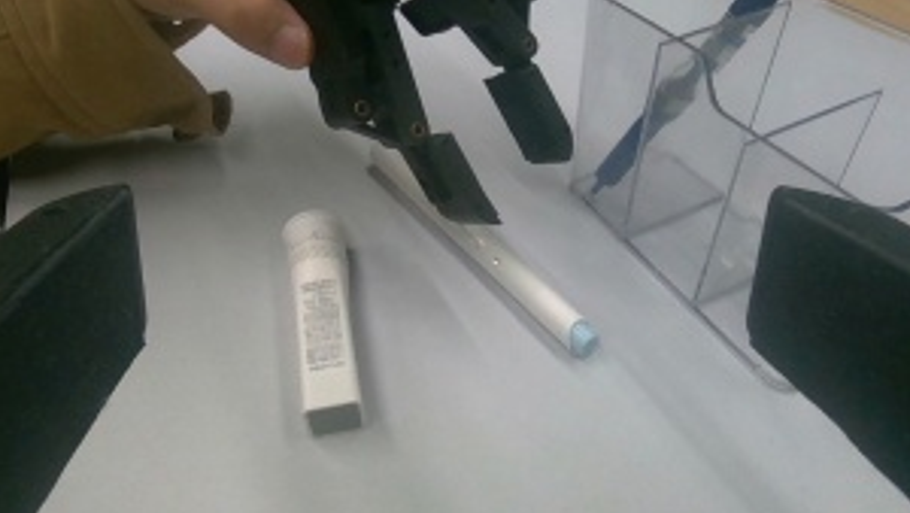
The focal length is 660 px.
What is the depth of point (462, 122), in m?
0.361
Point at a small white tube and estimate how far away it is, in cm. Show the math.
Pixel: (313, 232)
Opposite edges: (296, 324), (347, 318)
Size in the image = sqrt((347 - 296)**2 + (324 - 318)**2) = 51 px
Real size ~ 1.9 cm
Depth = focal length * real size / size in the image = 660 * 1.9 / 51 = 24.6 cm
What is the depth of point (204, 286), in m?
0.284
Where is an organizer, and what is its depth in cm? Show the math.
Pixel: (844, 110)
Opposite edges: (701, 318), (835, 5)
Size in the image = sqrt((835 - 701)**2 + (318 - 5)**2) = 340 px
Real size ~ 11.9 cm
Depth = focal length * real size / size in the image = 660 * 11.9 / 340 = 23.1 cm
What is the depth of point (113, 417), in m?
0.238
